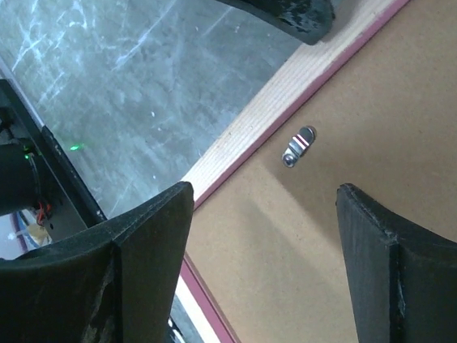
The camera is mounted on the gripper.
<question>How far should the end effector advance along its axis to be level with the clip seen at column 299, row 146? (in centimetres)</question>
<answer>About 2.2 cm.</answer>
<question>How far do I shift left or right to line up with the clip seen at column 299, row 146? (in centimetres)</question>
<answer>1.5 cm right, approximately.</answer>
